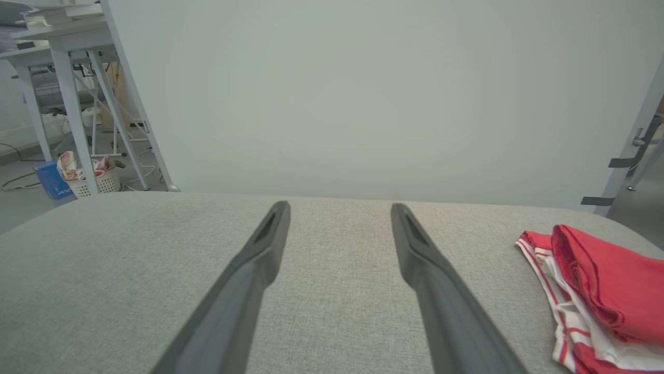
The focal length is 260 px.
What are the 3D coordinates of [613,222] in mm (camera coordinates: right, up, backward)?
(439, -55, -371)

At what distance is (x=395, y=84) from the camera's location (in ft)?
1.740

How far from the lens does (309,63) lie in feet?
1.820

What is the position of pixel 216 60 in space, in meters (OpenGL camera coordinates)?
(-0.273, 0.304, -0.607)

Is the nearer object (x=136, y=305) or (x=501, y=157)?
(x=136, y=305)

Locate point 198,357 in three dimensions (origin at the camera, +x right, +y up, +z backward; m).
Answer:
(-0.028, -0.036, -0.053)

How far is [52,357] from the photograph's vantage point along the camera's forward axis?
217mm

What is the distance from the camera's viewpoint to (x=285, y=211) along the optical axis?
103 mm

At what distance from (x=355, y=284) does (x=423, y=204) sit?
23.0cm

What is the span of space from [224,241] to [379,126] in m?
0.404

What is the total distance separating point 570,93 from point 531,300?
44.7 cm

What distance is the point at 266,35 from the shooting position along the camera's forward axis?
55.2 cm

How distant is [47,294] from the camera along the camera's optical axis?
282mm

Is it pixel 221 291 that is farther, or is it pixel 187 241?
pixel 187 241

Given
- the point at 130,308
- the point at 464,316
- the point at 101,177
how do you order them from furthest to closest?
the point at 101,177, the point at 130,308, the point at 464,316

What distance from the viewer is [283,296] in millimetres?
262

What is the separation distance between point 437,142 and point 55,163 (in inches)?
78.58

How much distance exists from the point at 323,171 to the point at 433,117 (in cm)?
29.0

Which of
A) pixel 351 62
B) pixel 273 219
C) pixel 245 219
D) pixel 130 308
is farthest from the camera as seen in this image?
pixel 351 62

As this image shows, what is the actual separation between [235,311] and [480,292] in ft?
0.880

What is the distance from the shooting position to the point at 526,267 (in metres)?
0.281

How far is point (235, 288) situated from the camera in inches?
2.71

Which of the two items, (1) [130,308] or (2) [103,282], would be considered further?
(2) [103,282]
